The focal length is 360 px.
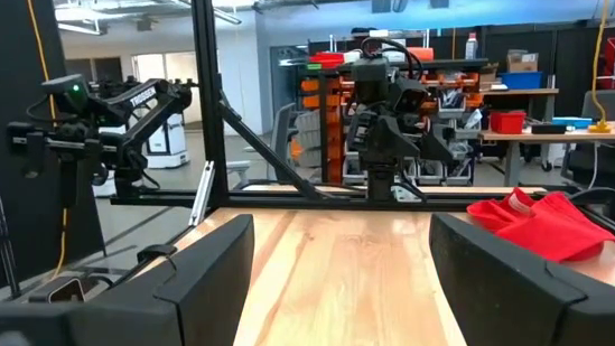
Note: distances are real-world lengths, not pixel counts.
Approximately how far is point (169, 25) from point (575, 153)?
4.96 m

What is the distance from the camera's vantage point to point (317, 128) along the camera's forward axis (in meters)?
2.78

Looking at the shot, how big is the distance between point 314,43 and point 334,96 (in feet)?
8.07

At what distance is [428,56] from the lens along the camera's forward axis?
7.085 ft

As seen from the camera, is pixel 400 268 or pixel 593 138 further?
pixel 593 138

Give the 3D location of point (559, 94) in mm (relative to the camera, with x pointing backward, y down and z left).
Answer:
(-4063, -886, -2847)

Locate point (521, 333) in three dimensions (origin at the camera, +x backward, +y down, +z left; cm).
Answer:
(-6.8, 3.0, -4.0)

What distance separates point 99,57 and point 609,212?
5961mm

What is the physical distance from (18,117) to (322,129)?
1899 millimetres

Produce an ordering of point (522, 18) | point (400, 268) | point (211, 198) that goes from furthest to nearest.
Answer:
point (522, 18)
point (211, 198)
point (400, 268)

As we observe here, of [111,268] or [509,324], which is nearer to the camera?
[509,324]

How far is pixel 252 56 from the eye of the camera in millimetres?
5363

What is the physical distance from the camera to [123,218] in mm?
3189

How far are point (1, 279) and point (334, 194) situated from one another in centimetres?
221.1

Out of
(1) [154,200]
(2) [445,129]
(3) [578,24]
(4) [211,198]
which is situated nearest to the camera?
(2) [445,129]

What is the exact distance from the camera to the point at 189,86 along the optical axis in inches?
35.68

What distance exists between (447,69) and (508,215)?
1.78 meters

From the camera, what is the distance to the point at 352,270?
0.53 meters

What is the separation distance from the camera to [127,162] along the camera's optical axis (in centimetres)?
82.5

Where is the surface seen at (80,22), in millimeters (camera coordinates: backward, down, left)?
(-5054, -2137, 3239)

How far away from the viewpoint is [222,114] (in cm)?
76.8

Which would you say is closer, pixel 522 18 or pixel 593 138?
pixel 593 138

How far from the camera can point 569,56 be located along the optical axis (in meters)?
4.05
